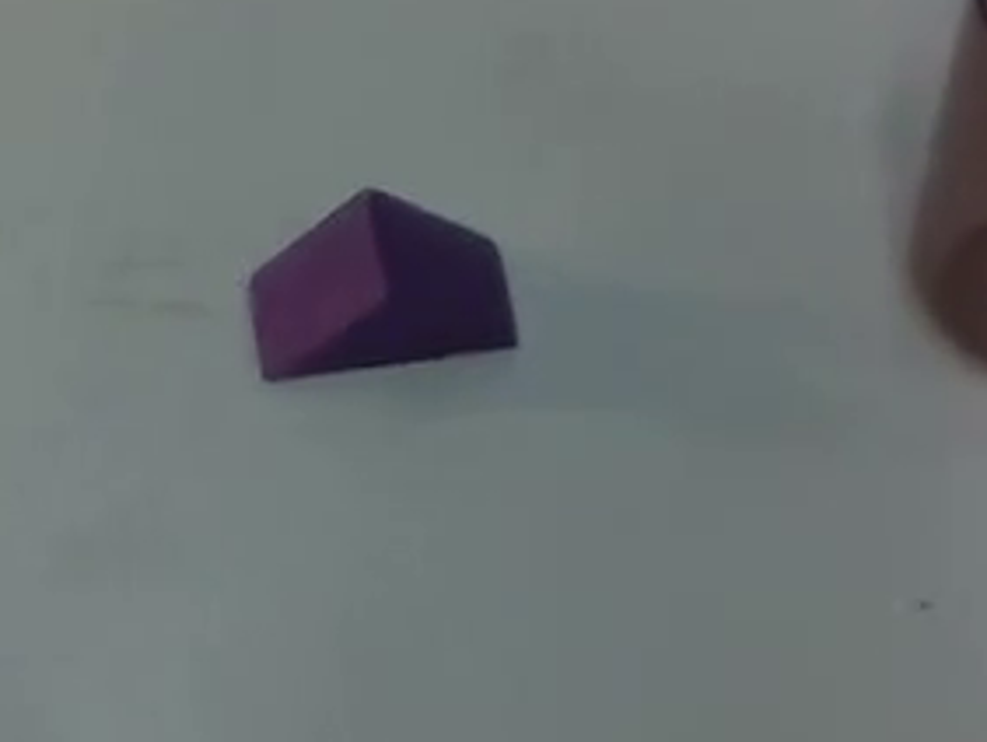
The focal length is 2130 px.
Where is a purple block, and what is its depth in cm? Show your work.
Pixel: (390, 285)
Endpoints: (249, 296), (498, 260)
Size in the image = √((498 - 249)² + (296 - 260)²) = 252 px
Actual size ≈ 5.7 cm
Depth = focal length × actual size / size in the image = 2130 × 5.7 / 252 = 48.2 cm
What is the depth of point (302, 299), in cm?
47.7
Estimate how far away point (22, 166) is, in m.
0.52
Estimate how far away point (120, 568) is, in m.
0.47
